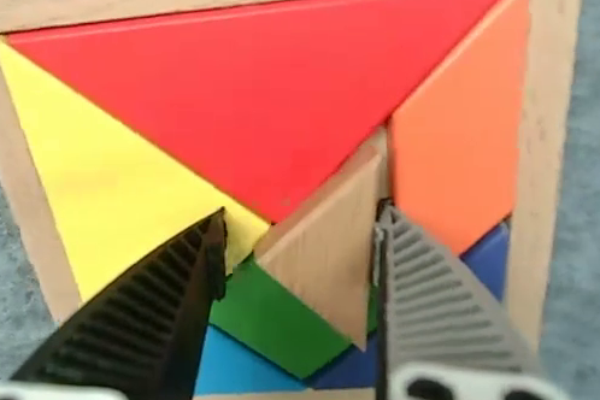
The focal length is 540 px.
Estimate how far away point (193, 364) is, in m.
0.104
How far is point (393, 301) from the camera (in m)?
0.091
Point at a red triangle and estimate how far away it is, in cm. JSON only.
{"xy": [260, 94], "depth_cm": 10.3}
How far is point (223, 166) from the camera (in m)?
0.110
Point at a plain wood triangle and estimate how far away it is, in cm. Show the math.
Position in the image: (317, 253)
Opposite edges: (268, 231), (370, 242)
Size in pixels = sqrt((370 - 268)^2 + (242 - 231)^2) = 103 px
Real size: about 2.1 cm
Distance = focal length * real size / size in pixels = 540 * 2.1 / 103 = 11.0 cm
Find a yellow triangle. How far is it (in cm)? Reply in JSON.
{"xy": [119, 195], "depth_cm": 11.5}
